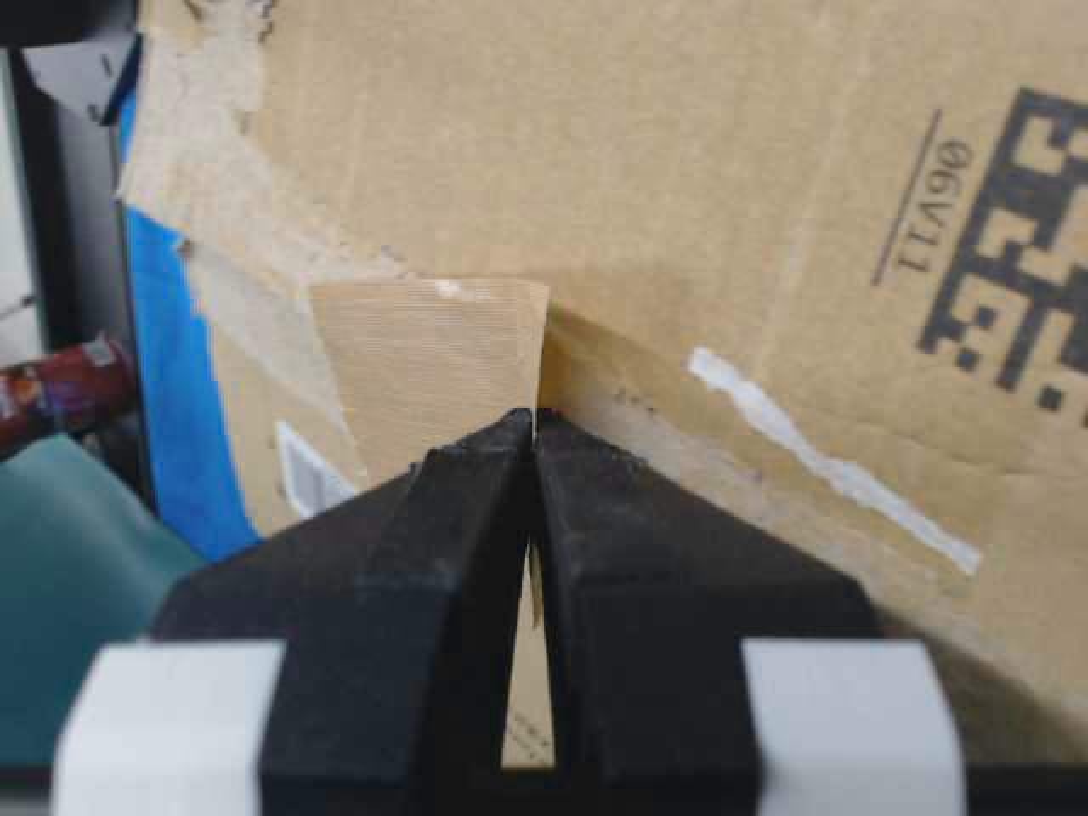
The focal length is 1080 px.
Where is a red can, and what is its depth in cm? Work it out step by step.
Pixel: (77, 390)
Edge pixels: (48, 360), (72, 432)
Size in pixels = sqrt((72 - 48)**2 + (432 - 360)**2) = 76 px
Real size ~ 4.8 cm
Distance from the camera = focal length * real size / size in pixels = 1080 * 4.8 / 76 = 68.2 cm
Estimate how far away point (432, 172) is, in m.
0.192
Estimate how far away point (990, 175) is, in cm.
11.2
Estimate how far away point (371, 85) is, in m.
0.199
